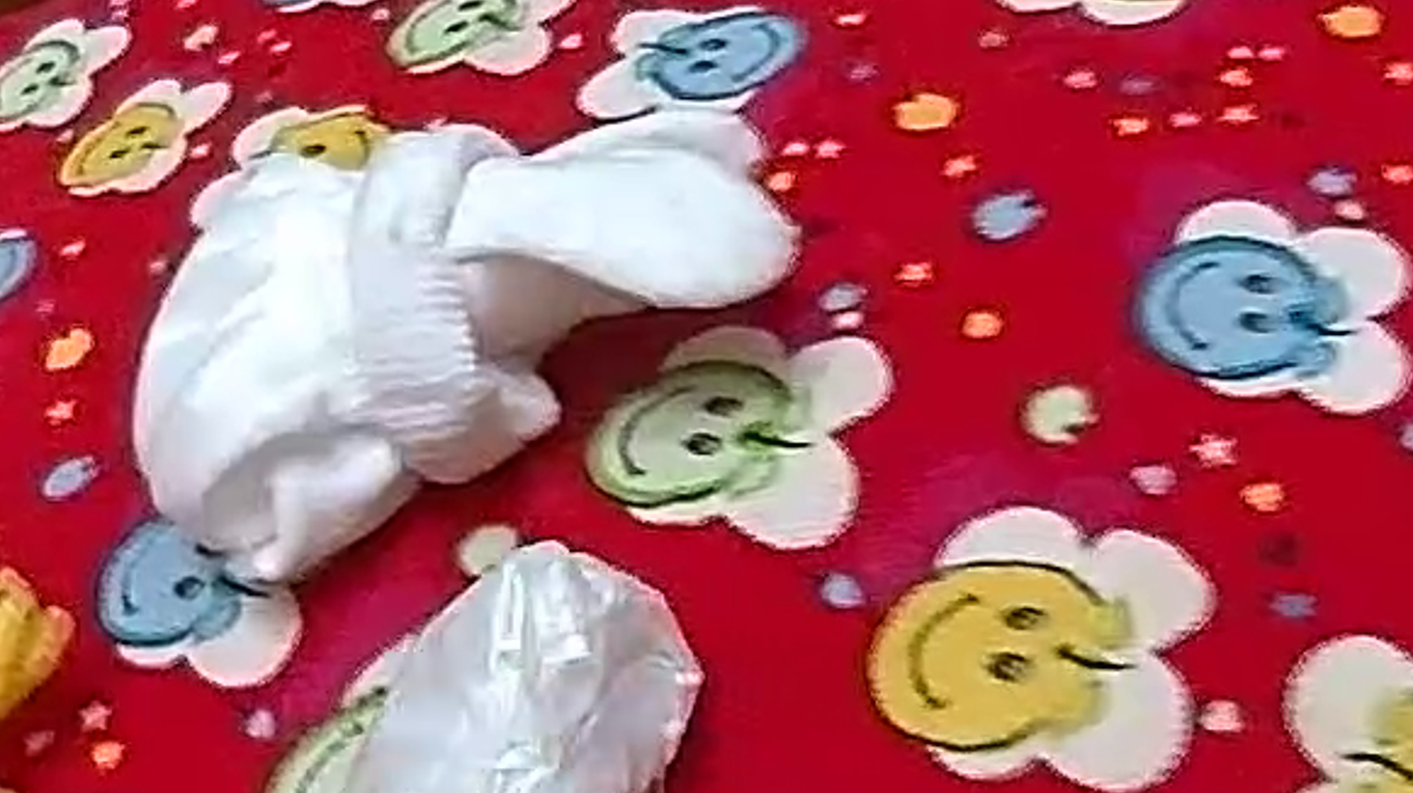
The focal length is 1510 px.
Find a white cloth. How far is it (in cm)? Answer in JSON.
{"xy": [353, 334], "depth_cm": 17.3}
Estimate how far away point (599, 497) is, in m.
0.186
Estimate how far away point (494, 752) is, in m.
0.142
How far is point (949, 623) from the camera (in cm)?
16.2
